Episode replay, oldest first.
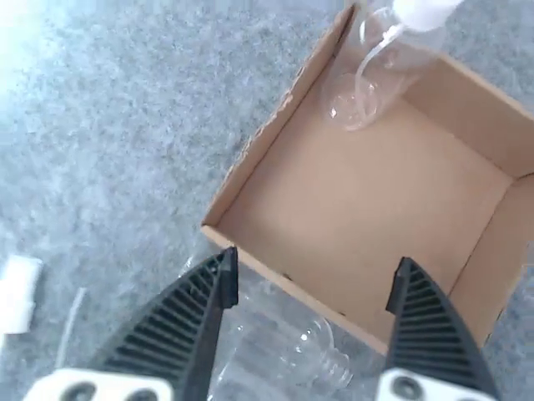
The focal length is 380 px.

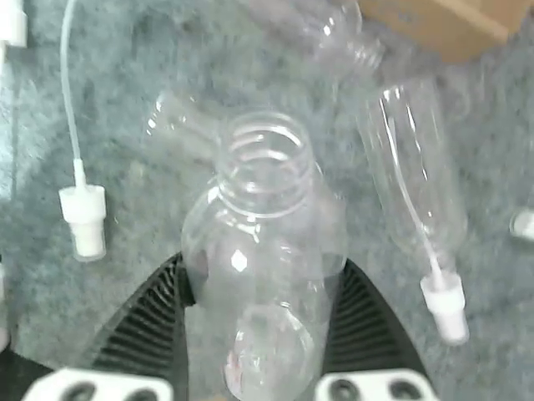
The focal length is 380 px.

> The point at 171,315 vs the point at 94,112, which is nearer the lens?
The point at 171,315
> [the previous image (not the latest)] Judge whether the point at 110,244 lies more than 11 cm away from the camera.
Yes
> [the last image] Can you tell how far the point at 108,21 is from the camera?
About 20.8 cm
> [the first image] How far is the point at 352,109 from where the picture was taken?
About 24.3 cm
